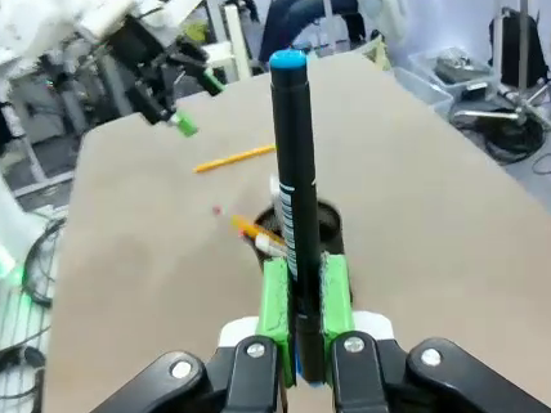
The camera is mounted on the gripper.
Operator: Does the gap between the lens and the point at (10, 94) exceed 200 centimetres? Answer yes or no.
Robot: Yes.
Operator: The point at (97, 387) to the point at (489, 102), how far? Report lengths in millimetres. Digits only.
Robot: 2195
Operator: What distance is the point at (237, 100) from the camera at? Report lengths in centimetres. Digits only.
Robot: 85.2
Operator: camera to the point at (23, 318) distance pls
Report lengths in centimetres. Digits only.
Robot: 70.0
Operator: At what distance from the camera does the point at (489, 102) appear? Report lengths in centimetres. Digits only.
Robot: 210.0
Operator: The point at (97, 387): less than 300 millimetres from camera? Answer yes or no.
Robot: No.
